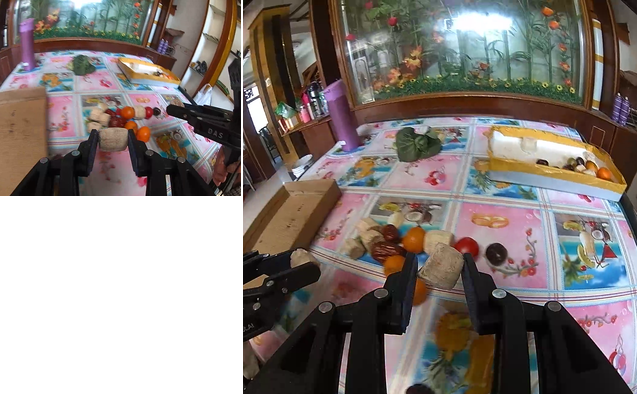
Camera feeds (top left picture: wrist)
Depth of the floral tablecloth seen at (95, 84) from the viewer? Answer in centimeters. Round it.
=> About 35cm
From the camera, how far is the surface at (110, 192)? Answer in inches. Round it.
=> About 5in
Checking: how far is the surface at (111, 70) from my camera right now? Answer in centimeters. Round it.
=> About 46cm
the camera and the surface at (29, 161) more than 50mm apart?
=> Yes
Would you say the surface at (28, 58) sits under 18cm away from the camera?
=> No
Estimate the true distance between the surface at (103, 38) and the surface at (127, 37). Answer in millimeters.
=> About 328mm
